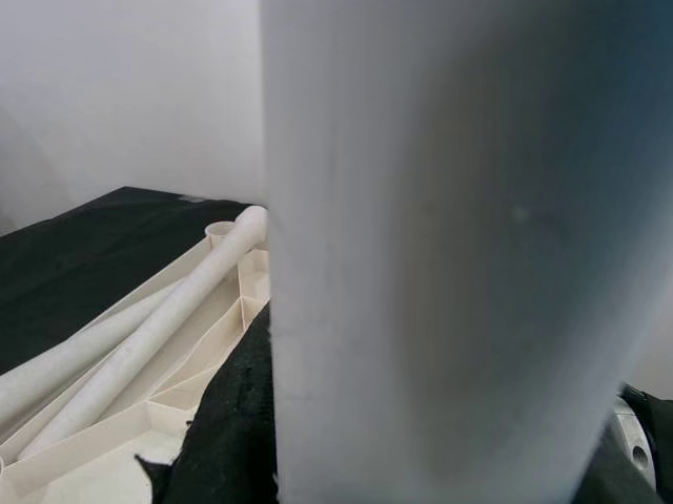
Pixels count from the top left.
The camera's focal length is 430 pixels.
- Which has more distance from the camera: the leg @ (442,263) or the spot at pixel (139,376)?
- The spot at pixel (139,376).
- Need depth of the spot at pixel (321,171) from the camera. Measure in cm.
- 5.6 cm.
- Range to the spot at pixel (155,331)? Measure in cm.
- 41.3 cm.
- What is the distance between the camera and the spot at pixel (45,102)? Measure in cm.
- 79.7 cm.
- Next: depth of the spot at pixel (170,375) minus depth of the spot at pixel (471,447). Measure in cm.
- 32.1 cm.
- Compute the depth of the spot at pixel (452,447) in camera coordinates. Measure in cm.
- 6.1 cm.
